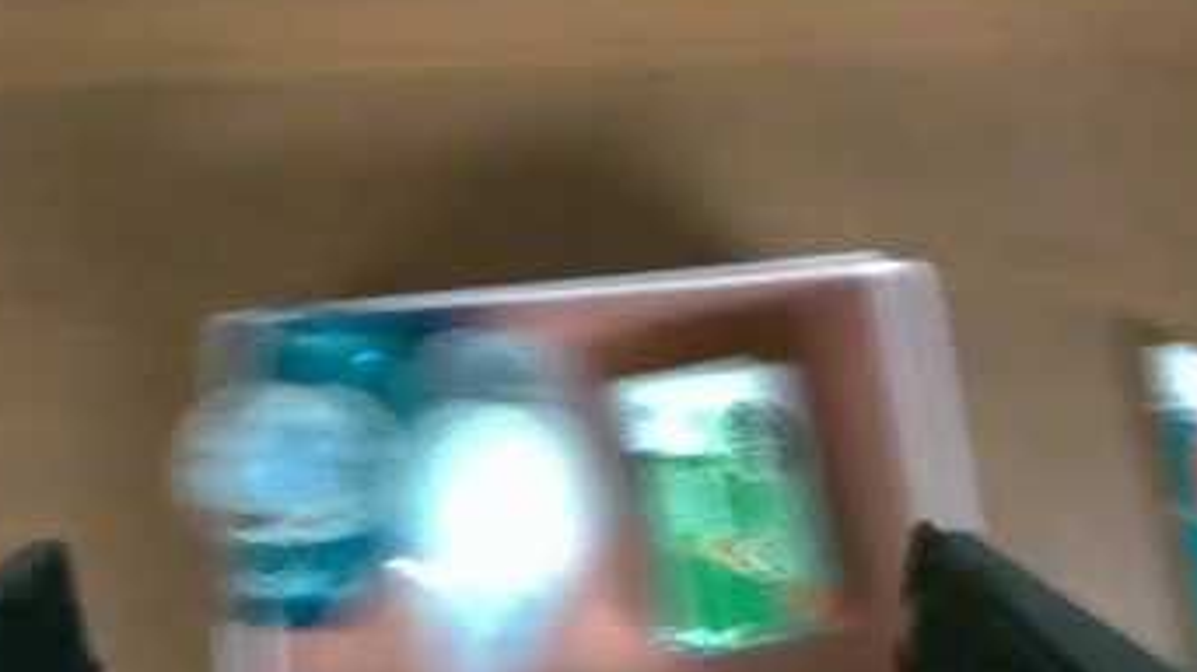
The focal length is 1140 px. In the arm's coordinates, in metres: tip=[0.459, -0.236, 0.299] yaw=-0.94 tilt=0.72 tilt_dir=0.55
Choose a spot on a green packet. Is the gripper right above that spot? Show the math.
Green packet: at (743, 579)
Spot straight below the gripper: (455, 535)
Gap right in the picture ≈ 0.095 m
Gap up in the picture ≈ -0.016 m
Picture right, in the arm's axes = (cos(yaw), sin(yaw)) = (cos(-0.94), sin(-0.94)) = (0.590, -0.808)
Picture up, in the arm's axes = (-sin(yaw), cos(yaw)) = (0.808, 0.590)
Move = gap right * picture right + gap up * picture up = 0.095 * (0.590, -0.808) + (-0.016) * (0.808, 0.590) = (0.043, -0.086) m
Goal = tip + move = (0.459, -0.236) + (0.043, -0.086) = (0.502, -0.322) m
Length of the move = sqrt(0.043^2 + (-0.086)^2) = 0.096 m
Lined up (within 0.02 m)? 0.096 >= 0.02, so no
